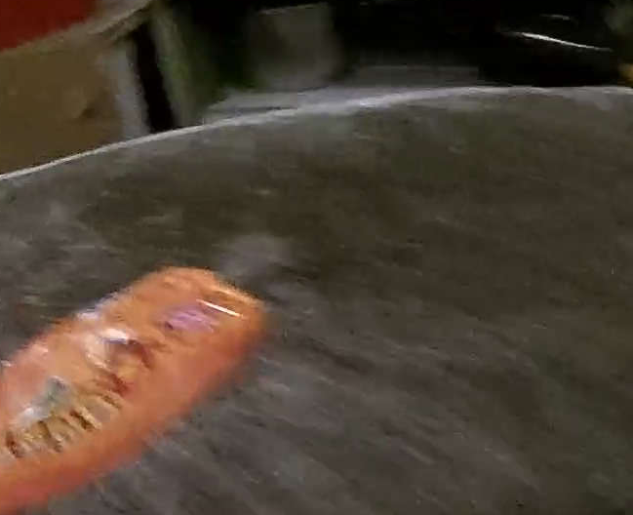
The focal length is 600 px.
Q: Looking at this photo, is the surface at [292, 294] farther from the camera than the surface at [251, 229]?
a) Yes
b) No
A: b
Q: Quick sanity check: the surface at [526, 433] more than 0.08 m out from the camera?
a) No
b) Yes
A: b
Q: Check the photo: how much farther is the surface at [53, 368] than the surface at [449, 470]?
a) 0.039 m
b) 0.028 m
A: a
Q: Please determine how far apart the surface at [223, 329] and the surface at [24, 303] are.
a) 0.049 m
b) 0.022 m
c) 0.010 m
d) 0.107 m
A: d
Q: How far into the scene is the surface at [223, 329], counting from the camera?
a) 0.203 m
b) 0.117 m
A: a
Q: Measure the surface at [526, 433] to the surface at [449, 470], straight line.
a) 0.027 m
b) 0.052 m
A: a
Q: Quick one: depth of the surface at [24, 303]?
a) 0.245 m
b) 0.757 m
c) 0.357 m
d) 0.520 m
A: a
